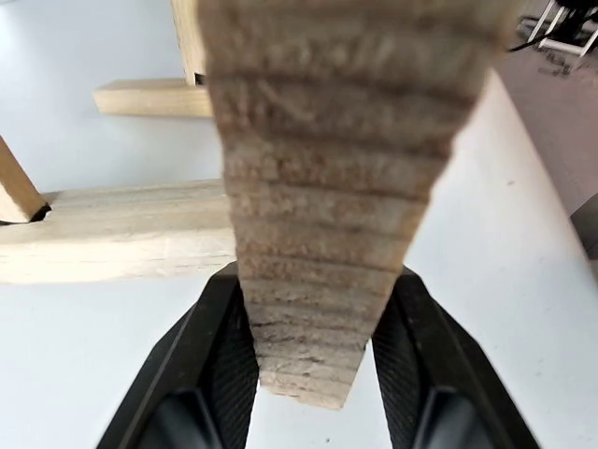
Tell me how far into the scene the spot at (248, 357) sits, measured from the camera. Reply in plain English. 2.8 inches from the camera.
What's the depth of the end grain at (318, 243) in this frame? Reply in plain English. 2.2 inches from the camera.
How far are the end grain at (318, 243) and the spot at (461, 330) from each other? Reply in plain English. Roughly 1.4 inches in a straight line.
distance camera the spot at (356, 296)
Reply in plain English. 2.4 inches or so.
